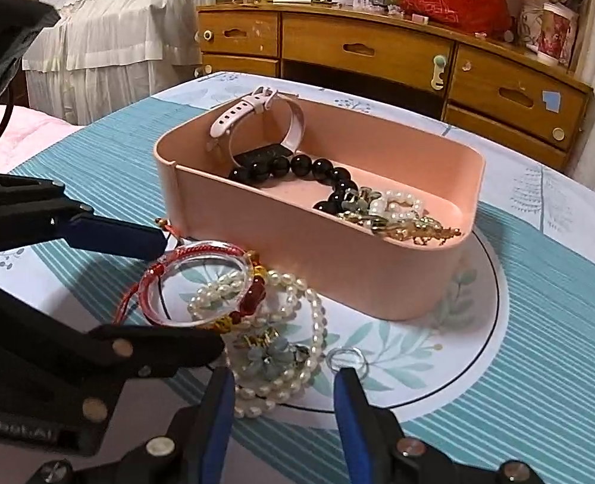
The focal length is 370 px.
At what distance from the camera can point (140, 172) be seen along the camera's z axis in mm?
267

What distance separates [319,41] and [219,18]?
0.368 m

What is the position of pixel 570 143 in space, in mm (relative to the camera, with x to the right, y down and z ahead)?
(654, -258, 672)

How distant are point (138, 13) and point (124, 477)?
1.419 m

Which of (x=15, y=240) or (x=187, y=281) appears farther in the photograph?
(x=187, y=281)

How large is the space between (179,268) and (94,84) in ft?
5.234

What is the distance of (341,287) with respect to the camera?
167mm

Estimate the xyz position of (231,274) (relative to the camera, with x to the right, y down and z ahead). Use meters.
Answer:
(-0.034, 0.016, 0.184)

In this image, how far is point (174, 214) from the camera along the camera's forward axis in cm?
19.9

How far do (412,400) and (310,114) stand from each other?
21.0 cm

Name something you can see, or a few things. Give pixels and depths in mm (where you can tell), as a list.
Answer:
- white leaf-print circle (462, 325): 165 mm
- pink box (341, 265): 159 mm
- ring (347, 359)

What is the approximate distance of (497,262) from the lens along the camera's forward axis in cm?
20.3

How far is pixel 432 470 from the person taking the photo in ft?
0.218

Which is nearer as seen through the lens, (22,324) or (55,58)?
(22,324)

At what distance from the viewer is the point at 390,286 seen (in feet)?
0.501

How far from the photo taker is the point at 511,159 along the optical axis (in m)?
0.322

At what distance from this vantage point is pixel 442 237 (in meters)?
0.152

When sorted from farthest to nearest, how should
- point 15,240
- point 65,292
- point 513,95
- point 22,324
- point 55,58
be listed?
1. point 55,58
2. point 513,95
3. point 65,292
4. point 15,240
5. point 22,324
